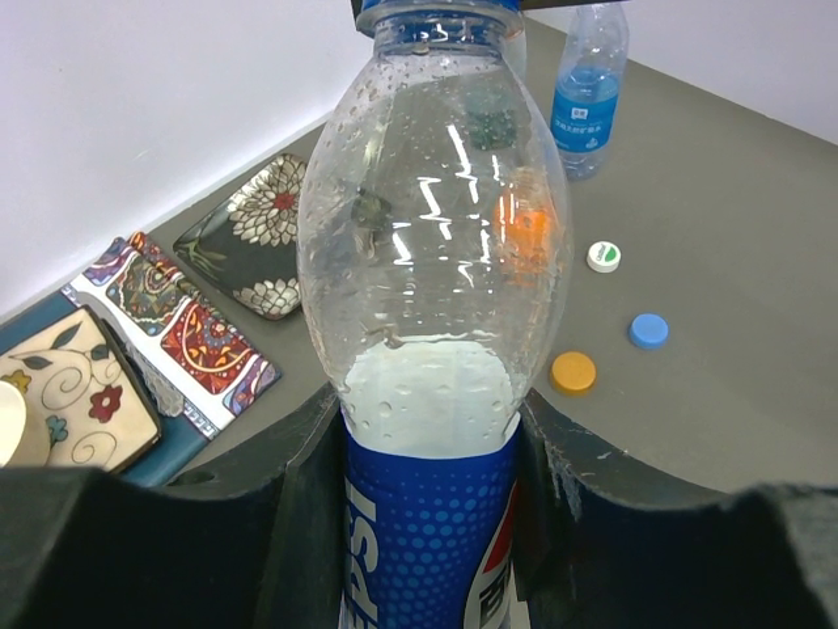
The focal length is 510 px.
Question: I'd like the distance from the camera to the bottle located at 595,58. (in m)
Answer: Roughly 0.483 m

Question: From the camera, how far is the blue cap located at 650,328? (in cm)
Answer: Roughly 47.4 cm

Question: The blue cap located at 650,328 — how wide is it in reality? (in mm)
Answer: Roughly 35 mm

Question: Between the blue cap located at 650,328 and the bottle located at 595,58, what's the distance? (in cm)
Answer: Roughly 26.1 cm

